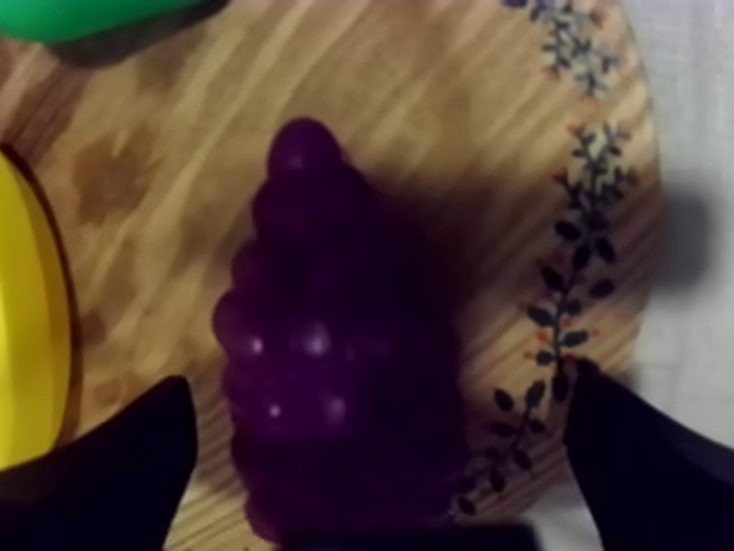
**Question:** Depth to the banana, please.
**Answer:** 16.1 cm.

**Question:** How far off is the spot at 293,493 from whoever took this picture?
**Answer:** 13.6 cm.

